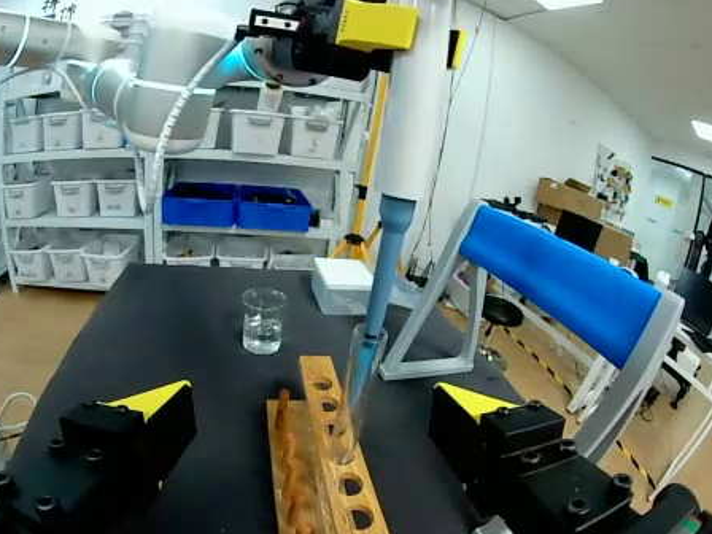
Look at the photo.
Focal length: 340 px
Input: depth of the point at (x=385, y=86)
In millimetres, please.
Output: Roughly 1659 millimetres from the viewpoint.
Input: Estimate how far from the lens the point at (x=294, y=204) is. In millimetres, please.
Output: About 2149 millimetres from the camera.
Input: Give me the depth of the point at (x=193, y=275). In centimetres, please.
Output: 66.7 centimetres.
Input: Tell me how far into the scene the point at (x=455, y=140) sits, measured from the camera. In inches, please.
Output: Looks like 101.7 inches.
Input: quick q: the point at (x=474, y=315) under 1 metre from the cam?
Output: yes
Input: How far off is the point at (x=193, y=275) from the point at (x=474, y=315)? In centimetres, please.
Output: The distance is about 56.5 centimetres.
